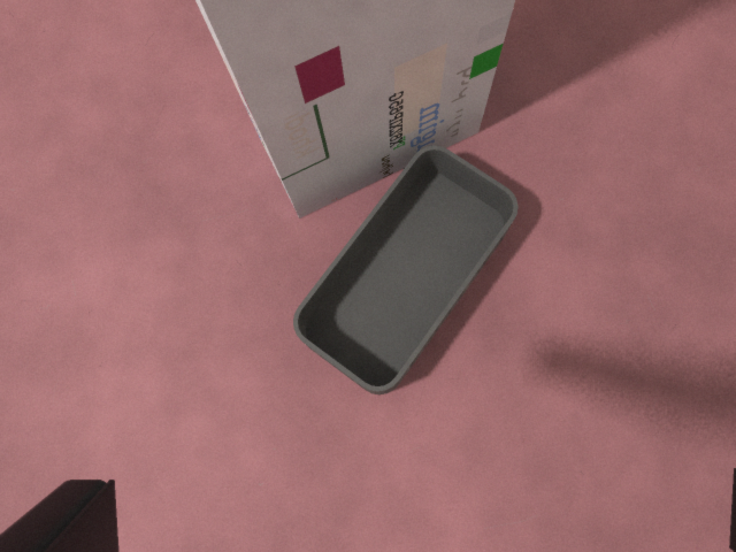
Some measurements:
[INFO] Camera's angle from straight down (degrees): 14 degrees
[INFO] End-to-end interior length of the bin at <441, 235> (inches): 4.1 inches
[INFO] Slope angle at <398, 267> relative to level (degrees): 0 degrees
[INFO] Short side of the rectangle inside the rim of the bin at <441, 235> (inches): 1.9 inches
